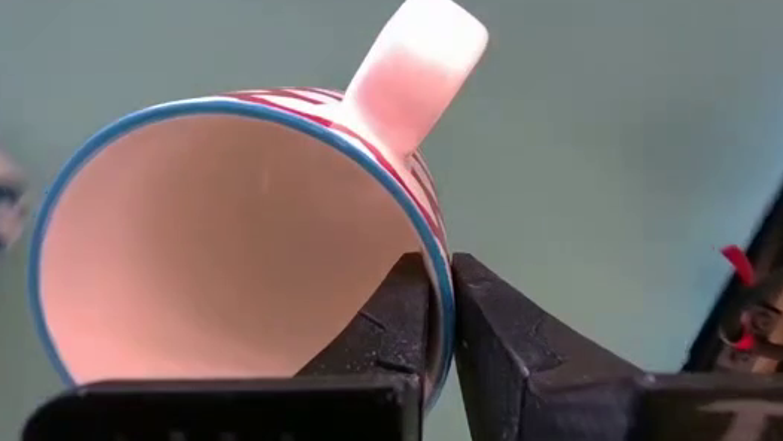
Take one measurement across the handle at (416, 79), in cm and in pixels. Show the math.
Real size ≈ 2.0 cm
Opposite edges: (372, 47), (450, 103)
Size in pixels = √((450 - 372)² + (103 - 47)²) = 96 px
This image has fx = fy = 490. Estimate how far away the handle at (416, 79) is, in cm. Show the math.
Distance = focal length × real size / size in pixels = 490 × 2.0 / 96 = 10.2 cm
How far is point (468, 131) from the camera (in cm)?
25.0
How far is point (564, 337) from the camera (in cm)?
6.7
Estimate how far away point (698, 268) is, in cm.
25.5
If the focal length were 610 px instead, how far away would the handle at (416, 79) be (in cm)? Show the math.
Distance = focal length × real size / size in pixels = 610 × 2.0 / 96 = 12.7 cm
